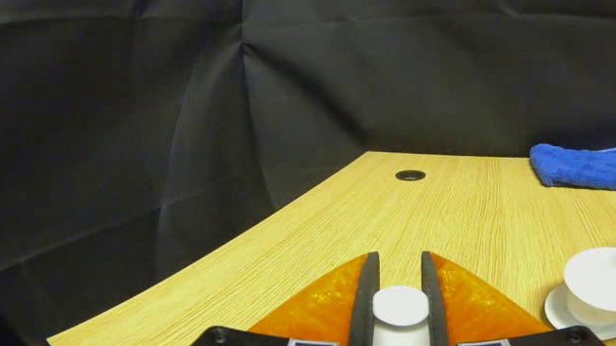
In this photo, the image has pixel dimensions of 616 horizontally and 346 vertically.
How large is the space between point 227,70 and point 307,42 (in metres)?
0.183

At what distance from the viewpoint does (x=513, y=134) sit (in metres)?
0.503

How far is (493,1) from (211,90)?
577 mm

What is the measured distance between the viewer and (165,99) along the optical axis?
0.515 metres

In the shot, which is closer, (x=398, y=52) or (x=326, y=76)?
(x=398, y=52)

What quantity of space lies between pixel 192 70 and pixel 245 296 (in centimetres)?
47.6

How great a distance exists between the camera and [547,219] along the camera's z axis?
0.309 m

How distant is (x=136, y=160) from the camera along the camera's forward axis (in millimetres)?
484

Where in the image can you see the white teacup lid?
(400, 341)

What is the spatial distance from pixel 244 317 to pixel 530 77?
0.593m

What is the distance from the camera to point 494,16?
0.411 meters

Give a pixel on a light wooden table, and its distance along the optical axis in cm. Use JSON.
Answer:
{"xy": [472, 210], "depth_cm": 38.4}

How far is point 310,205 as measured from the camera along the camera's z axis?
1.510 feet

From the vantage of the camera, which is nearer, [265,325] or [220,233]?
[265,325]

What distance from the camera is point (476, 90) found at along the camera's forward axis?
49.9cm

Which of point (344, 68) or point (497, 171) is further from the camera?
point (344, 68)

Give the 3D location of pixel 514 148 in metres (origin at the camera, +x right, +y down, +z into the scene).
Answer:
(0.403, -0.044, 0.515)

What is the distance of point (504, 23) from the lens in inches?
16.07

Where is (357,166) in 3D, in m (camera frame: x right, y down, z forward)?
(0.100, -0.015, 0.627)
